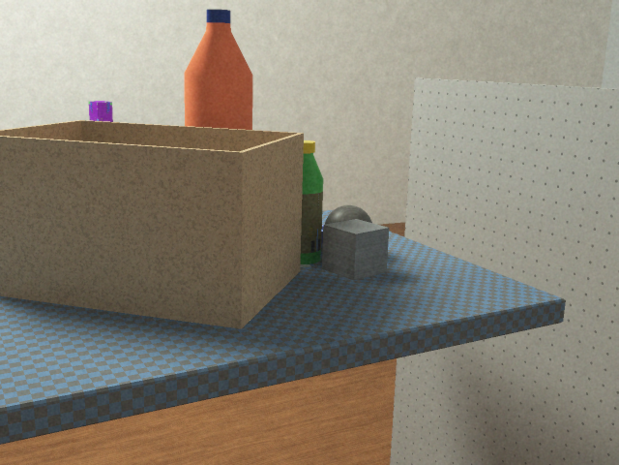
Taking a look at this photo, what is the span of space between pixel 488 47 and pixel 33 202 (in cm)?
494.0

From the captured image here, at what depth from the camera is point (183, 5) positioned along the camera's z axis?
412.6cm

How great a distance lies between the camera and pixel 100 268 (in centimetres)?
68.8

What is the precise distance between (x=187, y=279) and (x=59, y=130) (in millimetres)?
305

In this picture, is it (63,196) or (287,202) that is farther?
(287,202)

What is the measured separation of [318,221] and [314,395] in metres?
1.682

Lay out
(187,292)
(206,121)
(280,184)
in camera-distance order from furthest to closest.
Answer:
(206,121)
(280,184)
(187,292)

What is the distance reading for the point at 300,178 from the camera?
0.810 m

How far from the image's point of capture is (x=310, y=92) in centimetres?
461.4

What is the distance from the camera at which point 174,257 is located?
2.171 feet

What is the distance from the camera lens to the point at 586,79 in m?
5.646

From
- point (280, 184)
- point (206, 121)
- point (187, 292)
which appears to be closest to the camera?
point (187, 292)

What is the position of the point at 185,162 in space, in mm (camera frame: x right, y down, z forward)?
(-115, -65, 636)

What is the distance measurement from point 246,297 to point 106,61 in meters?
3.689

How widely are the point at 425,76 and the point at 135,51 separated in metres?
2.076

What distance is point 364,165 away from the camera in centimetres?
492.2

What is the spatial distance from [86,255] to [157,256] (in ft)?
0.259

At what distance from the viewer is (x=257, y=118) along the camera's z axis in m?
4.495

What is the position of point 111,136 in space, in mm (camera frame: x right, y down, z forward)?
(-251, -122, 870)

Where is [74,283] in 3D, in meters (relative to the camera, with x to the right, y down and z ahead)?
(-0.240, 0.052, 0.700)

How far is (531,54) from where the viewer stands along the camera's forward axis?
210.28 inches

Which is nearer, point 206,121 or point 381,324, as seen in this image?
point 381,324

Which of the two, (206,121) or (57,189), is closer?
(57,189)
